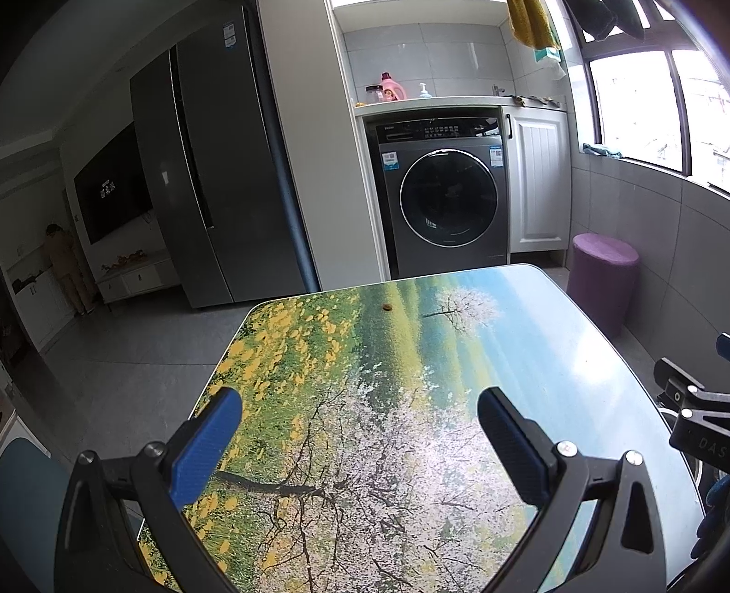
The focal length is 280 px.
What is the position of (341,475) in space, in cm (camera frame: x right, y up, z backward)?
(-2.2, -16.4, -22.2)

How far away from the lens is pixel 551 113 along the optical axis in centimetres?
97.1

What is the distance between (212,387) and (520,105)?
156.8 centimetres

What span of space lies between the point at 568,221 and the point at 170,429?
2.195 m

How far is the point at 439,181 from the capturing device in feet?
3.947

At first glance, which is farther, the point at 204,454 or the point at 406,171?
the point at 406,171

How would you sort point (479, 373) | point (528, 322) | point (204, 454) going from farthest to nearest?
point (528, 322) > point (479, 373) > point (204, 454)

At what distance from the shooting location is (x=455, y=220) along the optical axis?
4.220 ft

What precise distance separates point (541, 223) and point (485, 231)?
1.190 ft

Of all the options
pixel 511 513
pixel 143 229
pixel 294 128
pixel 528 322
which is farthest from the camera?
pixel 143 229

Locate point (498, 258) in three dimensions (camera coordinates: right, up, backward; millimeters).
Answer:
(700, 204, -1366)

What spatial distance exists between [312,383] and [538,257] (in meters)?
1.622

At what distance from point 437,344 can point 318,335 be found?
0.180m

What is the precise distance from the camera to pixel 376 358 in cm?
35.9

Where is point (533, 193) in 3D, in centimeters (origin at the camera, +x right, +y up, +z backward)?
(87.1, 53.9, -120.7)

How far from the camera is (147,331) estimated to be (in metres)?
1.625

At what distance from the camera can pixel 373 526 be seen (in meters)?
0.173

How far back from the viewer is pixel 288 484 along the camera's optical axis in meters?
0.218

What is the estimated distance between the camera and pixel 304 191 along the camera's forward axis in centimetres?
121.7

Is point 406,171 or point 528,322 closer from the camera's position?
point 528,322

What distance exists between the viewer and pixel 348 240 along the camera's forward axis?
1.324 metres

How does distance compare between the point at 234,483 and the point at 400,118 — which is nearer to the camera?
the point at 234,483

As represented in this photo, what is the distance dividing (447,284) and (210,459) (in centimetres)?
46.9
